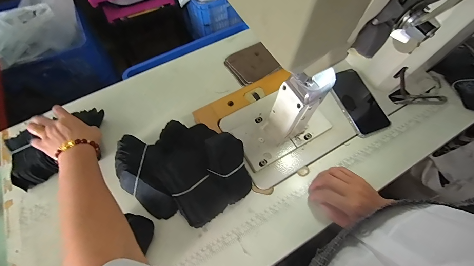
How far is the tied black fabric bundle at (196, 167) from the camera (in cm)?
43.4
